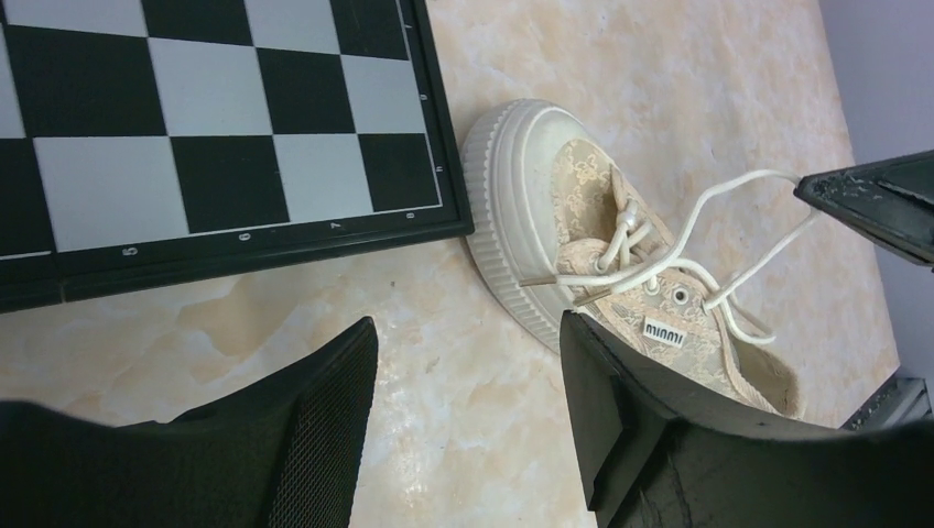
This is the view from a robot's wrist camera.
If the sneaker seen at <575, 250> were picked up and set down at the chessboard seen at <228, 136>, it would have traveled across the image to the left.
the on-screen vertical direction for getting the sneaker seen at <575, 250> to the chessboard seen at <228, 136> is up
